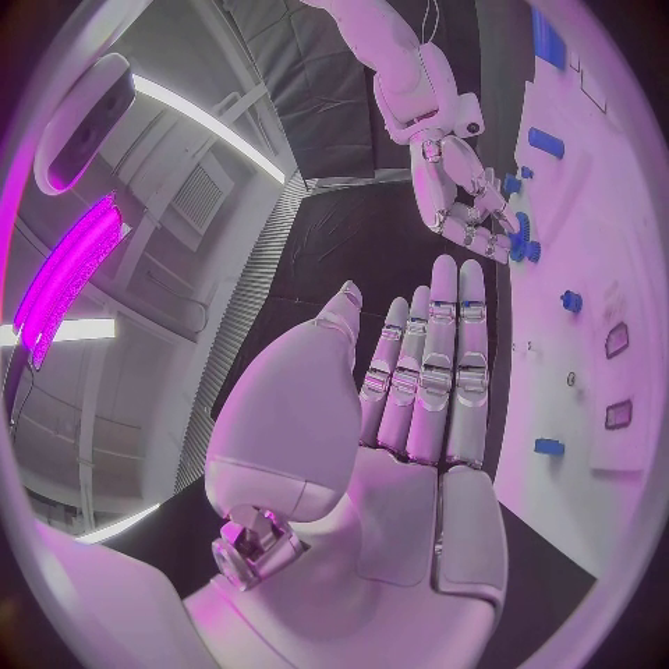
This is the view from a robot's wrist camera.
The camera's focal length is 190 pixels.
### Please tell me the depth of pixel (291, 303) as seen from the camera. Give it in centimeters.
109.0 cm

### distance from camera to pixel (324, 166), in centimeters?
111.2 cm

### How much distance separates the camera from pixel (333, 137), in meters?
0.925 m

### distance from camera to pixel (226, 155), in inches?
62.2 in

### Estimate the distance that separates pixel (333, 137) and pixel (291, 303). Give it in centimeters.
87.2 cm

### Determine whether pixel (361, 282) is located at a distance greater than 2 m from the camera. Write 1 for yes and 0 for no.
0

